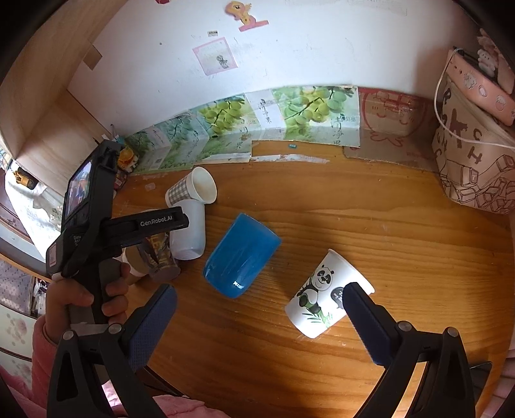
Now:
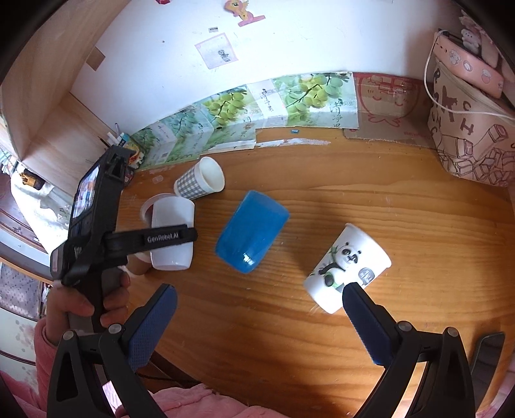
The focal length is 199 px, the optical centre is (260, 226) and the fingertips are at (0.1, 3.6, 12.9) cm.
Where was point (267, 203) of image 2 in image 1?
[258, 228]
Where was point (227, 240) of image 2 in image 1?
[216, 262]
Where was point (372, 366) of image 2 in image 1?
[355, 392]
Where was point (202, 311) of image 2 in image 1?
[191, 329]
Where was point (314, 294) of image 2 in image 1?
[297, 322]
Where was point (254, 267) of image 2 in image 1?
[243, 291]
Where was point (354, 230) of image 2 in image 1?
[337, 258]
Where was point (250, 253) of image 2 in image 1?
[238, 278]
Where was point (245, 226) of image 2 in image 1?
[235, 250]
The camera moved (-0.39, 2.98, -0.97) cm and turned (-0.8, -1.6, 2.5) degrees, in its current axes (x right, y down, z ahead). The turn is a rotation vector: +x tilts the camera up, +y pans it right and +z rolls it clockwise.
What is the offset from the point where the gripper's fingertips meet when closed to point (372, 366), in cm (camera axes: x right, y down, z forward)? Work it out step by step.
Match in image 1: (355, 392)
Lens distortion: too large to triangulate
Estimated depth ≈ 17.2 cm
Right of the camera ≈ 13.9 cm
Down from the camera ≈ 17.4 cm
From the fingertips = (right, down, depth) − fingertips = (13.9, 17.4, 17.2) − (0.1, 3.6, 12.9) = (13.8, 13.8, 4.3) cm
Would the fingertips close on that exact spot? no
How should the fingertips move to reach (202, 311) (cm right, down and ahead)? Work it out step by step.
Match in image 1: (191, 329)
Lens distortion: too large to triangulate
Estimated depth ≈ 29.0 cm
Right of the camera ≈ -9.4 cm
Down from the camera ≈ 13.7 cm
From the fingertips = (right, down, depth) − fingertips = (-9.4, 13.7, 29.0) − (0.1, 3.6, 12.9) = (-9.5, 10.1, 16.1) cm
Would the fingertips close on that exact spot? no
